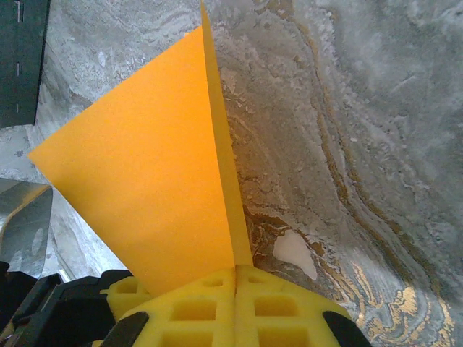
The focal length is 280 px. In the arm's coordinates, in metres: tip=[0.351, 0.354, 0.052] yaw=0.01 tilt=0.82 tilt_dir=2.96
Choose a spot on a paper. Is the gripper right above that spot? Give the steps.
Paper: pixel (142, 163)
Going straight down, the gripper lands at: (293, 243)
Offset right in the picture: about -0.037 m
Offset up in the picture: about 0.035 m
Picture right, in the arm's axes = (cos(yaw), sin(yaw)) = (cos(0.01), sin(0.01)) = (1.000, 0.010)
Picture up, in the arm's axes = (-sin(yaw), cos(yaw)) = (-0.010, 1.000)
Move = offset right * picture right + offset up * picture up = -0.037 * (1.000, 0.010) + 0.035 * (-0.010, 1.000) = (-0.037, 0.035) m
New position = tip + move = (0.351, 0.354) + (-0.037, 0.035) = (0.314, 0.389) m
Length of the move = sqrt((-0.037)^2 + 0.035^2) = 0.051 m
Lined up (within 0.02 m)? 0.051 >= 0.02, so no
